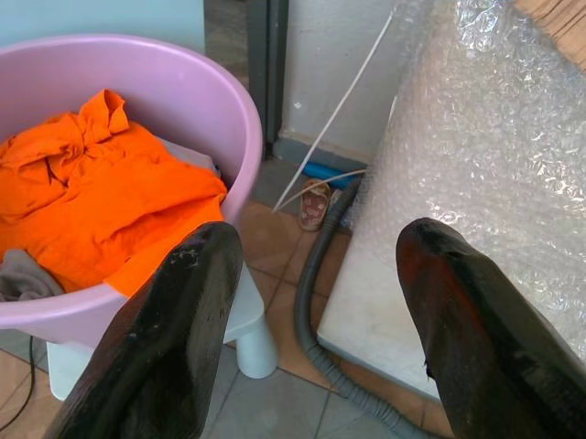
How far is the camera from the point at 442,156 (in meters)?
0.275

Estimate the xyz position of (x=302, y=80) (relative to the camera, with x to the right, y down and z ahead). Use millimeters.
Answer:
(16, -345, 938)

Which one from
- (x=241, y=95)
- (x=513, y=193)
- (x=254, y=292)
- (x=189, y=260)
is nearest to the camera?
(x=189, y=260)

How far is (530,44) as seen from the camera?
7.97 inches

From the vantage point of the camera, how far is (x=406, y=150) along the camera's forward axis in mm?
296

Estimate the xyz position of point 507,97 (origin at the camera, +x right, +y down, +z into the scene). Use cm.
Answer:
(12.9, -7.3, 22.4)

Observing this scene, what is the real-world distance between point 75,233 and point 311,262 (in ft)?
2.143

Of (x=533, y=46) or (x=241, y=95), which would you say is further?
(x=241, y=95)

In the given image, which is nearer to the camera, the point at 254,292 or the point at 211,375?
the point at 211,375

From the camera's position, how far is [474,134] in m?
0.250

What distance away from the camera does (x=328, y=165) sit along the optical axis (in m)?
1.069

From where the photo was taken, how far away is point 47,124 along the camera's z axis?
40.7 centimetres

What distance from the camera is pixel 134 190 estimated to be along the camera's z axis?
0.344 meters

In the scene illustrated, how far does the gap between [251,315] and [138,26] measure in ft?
1.370

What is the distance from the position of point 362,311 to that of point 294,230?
447 mm

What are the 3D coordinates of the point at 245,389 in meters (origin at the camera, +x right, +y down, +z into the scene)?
(-0.106, 0.363, 0.778)

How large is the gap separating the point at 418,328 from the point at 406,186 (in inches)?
9.28

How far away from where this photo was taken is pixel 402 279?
0.105 meters

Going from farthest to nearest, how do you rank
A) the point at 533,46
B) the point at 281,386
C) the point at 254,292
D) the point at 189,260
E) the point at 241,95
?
the point at 281,386 > the point at 254,292 > the point at 241,95 > the point at 533,46 > the point at 189,260

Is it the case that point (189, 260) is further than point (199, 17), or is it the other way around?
point (199, 17)

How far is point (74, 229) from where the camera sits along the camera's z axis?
12.71 inches

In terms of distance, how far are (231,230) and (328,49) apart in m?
0.866

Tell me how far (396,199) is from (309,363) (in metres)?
0.590
